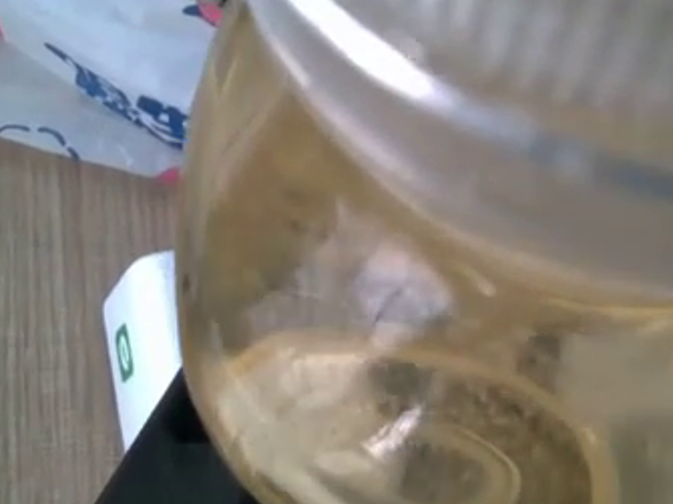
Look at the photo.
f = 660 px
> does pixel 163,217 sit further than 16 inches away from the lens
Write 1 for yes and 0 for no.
0
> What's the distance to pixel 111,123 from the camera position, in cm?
25.0 centimetres
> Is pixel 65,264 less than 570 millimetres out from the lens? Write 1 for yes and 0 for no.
1
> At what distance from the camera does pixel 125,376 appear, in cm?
21.9 centimetres
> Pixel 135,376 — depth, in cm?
20.8 centimetres
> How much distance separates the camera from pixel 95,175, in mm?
267 millimetres
